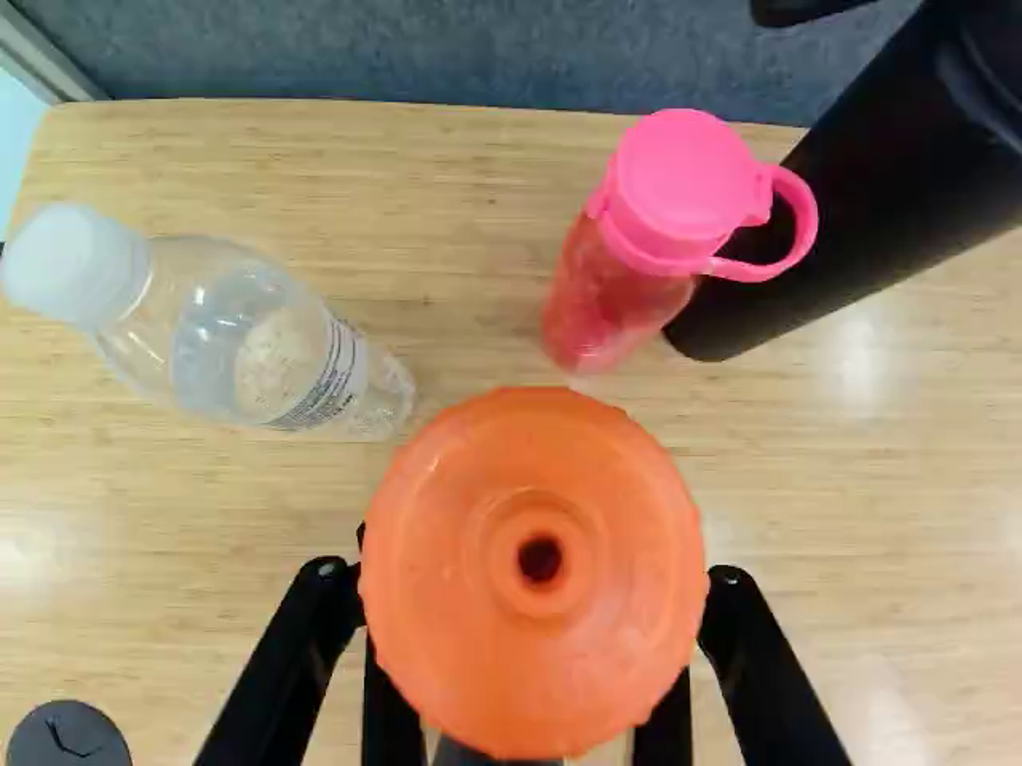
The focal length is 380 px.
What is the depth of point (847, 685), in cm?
26.5
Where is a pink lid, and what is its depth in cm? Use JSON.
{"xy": [682, 182], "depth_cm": 12.3}
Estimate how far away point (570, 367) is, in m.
0.279
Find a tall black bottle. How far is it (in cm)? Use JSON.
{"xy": [911, 163], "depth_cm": 11.0}
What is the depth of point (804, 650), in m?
0.267
